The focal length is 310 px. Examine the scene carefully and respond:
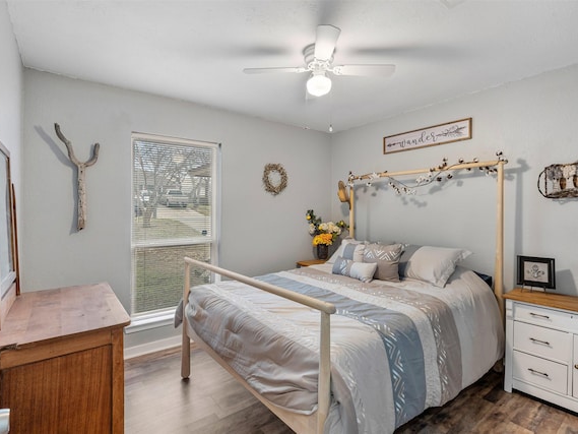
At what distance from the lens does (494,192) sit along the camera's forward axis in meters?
2.79

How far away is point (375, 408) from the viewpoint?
1448 millimetres

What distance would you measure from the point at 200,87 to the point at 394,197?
2.35 m

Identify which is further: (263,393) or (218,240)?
(218,240)

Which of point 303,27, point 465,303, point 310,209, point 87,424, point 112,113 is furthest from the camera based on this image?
point 310,209

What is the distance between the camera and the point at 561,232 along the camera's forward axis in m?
2.41

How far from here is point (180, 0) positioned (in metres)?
1.67

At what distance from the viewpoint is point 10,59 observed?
1864 millimetres

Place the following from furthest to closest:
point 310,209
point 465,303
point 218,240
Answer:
1. point 310,209
2. point 218,240
3. point 465,303

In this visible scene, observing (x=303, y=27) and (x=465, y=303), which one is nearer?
(x=303, y=27)

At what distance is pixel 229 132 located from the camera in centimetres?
350

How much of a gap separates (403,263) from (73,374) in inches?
98.9

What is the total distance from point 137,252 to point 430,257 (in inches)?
107

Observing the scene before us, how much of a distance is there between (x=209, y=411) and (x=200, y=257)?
163cm

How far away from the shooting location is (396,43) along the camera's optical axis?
204 cm

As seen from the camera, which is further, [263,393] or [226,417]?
[226,417]

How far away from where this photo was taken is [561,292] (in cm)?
241

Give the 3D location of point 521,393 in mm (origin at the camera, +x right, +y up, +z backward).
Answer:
(1704, -1294, -2278)

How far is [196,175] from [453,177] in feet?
8.58

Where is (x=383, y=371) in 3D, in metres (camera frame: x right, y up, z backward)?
(0.47, -0.76, -1.55)

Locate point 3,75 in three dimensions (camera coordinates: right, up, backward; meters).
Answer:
(-1.47, 0.73, -1.64)

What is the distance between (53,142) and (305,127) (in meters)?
2.69

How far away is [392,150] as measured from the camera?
3619 millimetres
